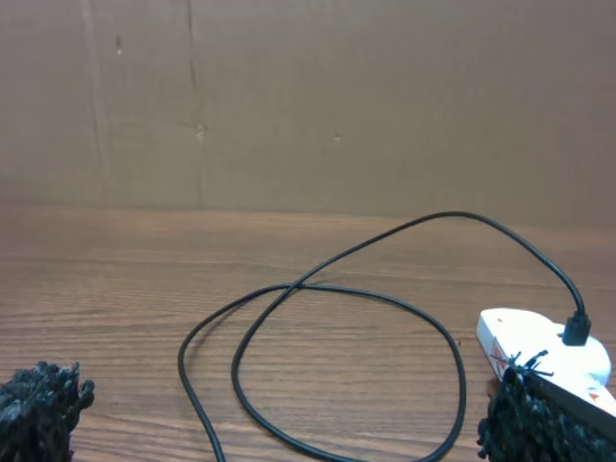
Input: Pixel (494, 185) or pixel (433, 270): which one is farther away from the camera?
Output: pixel (494, 185)
Input: Depth to pixel (90, 144), please. (in mm)
Output: 607 mm
Input: pixel (452, 256) or pixel (69, 323) nearer to camera
Output: pixel (69, 323)
Input: Please tell me the depth of pixel (5, 75) as seen from the camera. (in mm)
Output: 569 mm
